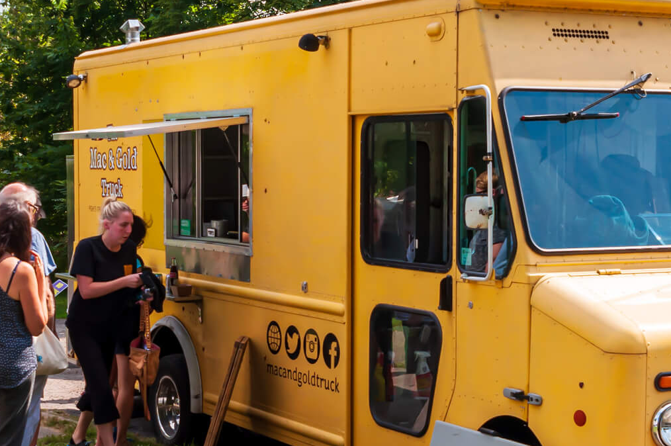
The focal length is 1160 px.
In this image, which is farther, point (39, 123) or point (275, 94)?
point (39, 123)

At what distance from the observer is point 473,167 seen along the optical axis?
578cm

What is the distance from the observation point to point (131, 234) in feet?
26.1

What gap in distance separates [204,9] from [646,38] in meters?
14.1

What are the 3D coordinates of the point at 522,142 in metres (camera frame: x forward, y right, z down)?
(5.61, 0.89, -0.38)

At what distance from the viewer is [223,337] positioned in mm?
8096

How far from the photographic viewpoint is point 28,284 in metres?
5.85

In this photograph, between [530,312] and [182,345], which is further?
[182,345]

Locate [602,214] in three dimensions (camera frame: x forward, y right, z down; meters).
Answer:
(5.69, 1.29, -0.04)

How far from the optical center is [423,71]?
6.17m

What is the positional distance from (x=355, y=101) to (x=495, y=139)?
1.30 metres

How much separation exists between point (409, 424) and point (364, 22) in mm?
2268

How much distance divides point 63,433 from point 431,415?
4173 mm

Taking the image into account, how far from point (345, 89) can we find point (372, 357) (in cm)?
155

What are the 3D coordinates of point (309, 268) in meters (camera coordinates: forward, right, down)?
(7.10, -0.16, 0.28)

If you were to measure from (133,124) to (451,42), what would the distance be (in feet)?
13.0

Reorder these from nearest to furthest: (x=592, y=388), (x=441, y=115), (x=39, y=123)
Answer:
1. (x=592, y=388)
2. (x=441, y=115)
3. (x=39, y=123)

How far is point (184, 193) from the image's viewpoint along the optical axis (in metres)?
8.56

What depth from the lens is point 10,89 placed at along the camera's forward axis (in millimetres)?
22381

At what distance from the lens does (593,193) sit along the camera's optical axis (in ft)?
18.7

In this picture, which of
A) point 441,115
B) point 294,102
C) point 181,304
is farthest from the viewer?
point 181,304

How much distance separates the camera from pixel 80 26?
2217 centimetres

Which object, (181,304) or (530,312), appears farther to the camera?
(181,304)
